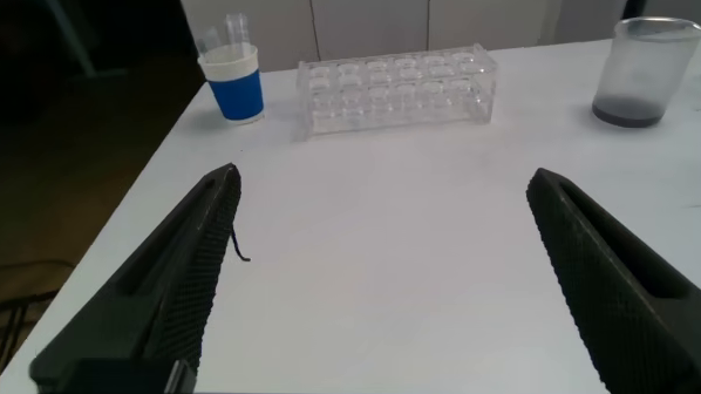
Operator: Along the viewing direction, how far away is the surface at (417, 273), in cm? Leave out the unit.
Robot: 30.9
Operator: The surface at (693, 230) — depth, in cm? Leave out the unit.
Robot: 31.8
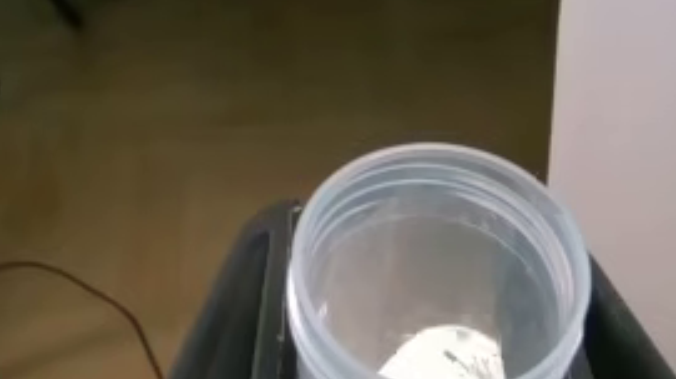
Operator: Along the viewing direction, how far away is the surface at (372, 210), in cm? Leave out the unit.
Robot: 10.2
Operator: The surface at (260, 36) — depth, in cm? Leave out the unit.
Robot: 238.0
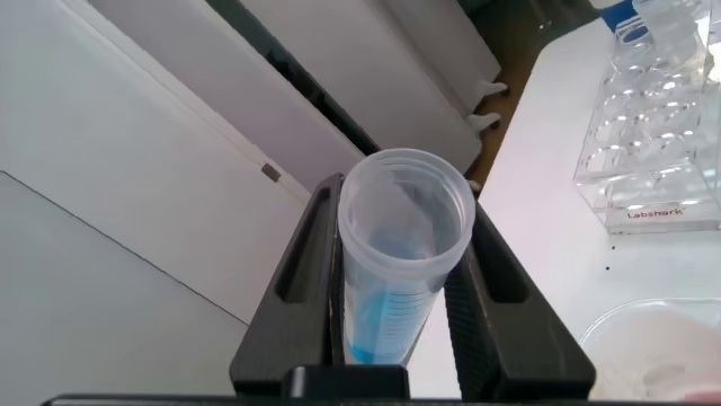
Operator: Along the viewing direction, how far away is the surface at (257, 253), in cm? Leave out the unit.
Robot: 90.7
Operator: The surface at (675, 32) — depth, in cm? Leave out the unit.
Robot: 32.9
